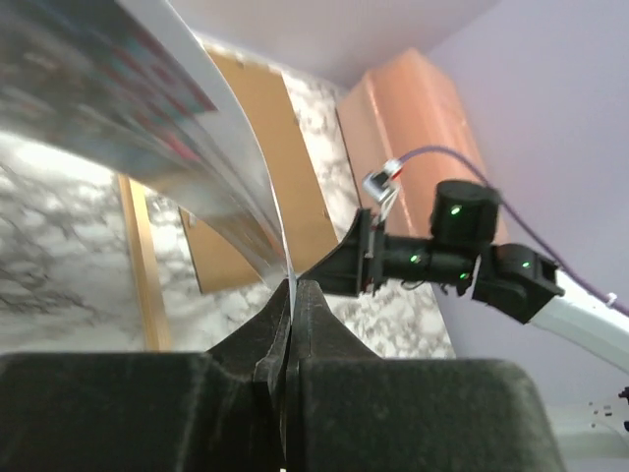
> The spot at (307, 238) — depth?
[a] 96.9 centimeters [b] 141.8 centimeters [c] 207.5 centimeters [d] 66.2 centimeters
[d] 66.2 centimeters
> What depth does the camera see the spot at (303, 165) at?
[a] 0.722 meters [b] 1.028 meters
[a] 0.722 meters
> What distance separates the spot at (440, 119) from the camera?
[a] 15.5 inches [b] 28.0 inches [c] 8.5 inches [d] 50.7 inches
[b] 28.0 inches
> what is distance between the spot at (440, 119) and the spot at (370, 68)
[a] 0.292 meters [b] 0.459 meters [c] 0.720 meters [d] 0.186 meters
[a] 0.292 meters
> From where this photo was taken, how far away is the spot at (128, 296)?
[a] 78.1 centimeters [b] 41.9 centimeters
[b] 41.9 centimeters
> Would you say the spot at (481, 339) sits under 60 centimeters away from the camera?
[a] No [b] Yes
[a] No
